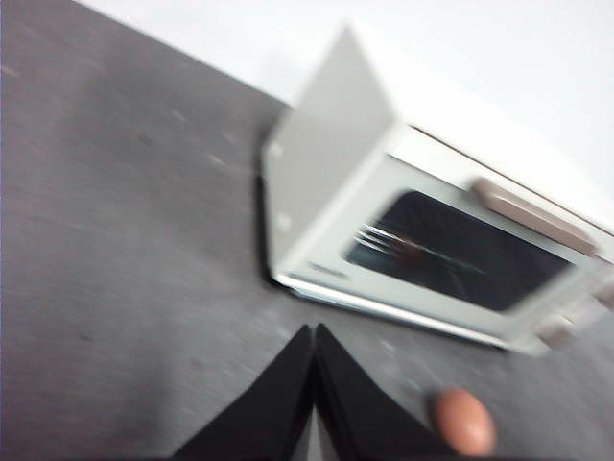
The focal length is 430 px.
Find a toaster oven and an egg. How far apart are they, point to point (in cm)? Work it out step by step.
Toaster oven: at (418, 208), depth: about 33.9 cm
Egg: at (463, 422), depth: about 37.5 cm
Gap across the image: about 18.7 cm
Depth gap = 37.5 - 33.9 = 3.6 cm
Distance = sqrt(gap across the image^2 + depth gap^2) = sqrt(18.7^2 + 3.6^2) = 19.0 cm
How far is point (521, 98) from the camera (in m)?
0.743
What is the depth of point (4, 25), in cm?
45.8
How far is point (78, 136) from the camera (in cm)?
40.1
